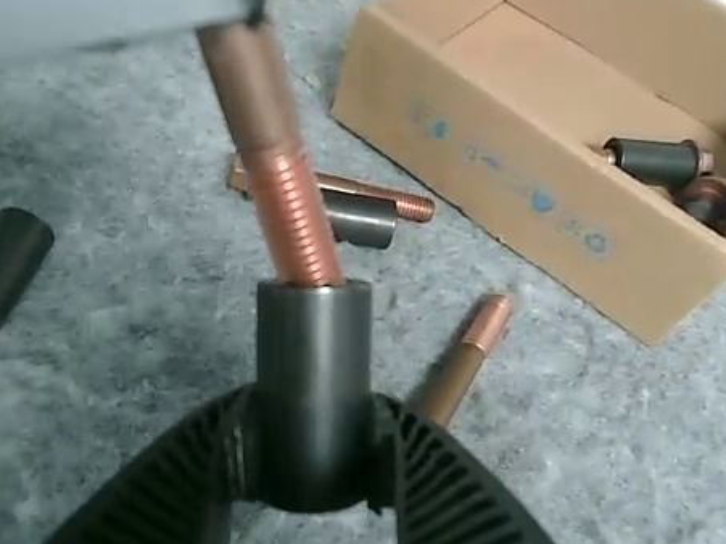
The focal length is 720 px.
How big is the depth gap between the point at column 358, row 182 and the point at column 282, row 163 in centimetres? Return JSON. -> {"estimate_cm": 16.2}
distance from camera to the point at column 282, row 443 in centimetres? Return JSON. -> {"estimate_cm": 11.0}
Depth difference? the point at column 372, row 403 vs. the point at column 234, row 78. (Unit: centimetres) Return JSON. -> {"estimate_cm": 2.1}
